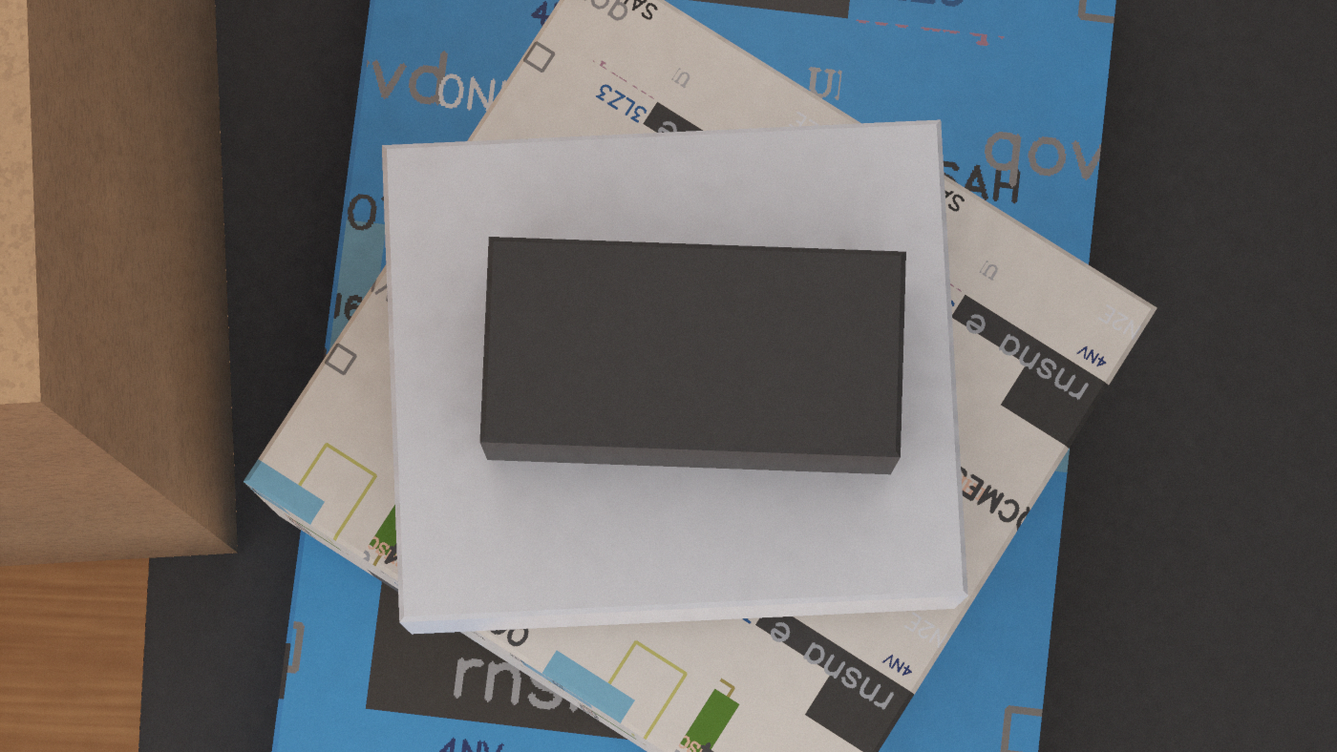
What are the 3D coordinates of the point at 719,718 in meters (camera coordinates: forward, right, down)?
(0.601, 0.008, 0.055)

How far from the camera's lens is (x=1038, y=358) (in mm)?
609

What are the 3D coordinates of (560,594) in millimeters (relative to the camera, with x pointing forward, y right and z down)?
(574, -17, 34)

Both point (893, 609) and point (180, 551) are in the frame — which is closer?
point (893, 609)

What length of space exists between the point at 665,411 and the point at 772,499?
32 millimetres

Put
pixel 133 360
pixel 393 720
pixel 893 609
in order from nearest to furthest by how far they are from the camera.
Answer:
1. pixel 133 360
2. pixel 893 609
3. pixel 393 720

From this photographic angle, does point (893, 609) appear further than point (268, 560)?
No

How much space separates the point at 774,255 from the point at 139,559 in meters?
0.181

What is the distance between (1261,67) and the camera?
2.296 ft

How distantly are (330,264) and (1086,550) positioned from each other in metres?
0.150

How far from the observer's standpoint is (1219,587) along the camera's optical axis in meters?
0.687

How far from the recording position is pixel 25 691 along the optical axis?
683 millimetres

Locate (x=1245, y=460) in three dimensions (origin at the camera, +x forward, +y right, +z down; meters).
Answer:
(0.690, 0.107, 0.016)

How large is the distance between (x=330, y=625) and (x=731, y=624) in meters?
0.092

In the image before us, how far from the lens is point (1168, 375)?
2.270 feet

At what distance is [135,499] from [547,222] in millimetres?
78

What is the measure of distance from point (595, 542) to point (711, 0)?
140 mm

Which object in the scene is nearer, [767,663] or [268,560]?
[767,663]

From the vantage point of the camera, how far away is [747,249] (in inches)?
21.88

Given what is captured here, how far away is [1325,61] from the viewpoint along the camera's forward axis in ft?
2.296

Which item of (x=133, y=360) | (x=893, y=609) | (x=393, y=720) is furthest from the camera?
(x=393, y=720)

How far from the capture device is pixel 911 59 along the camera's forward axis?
67.6 cm

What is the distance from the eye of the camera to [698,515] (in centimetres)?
57.6
